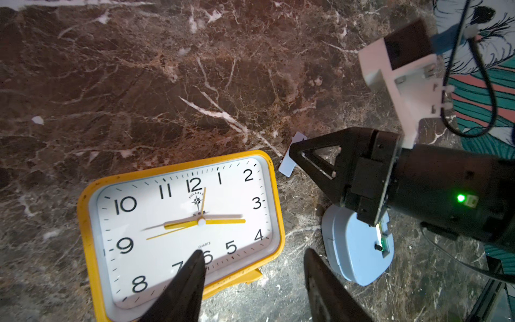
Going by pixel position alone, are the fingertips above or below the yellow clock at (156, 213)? below
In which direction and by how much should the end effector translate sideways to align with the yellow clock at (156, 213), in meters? left by 0.075
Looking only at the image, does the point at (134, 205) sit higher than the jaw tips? yes
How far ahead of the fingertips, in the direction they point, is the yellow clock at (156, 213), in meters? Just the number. 0.044
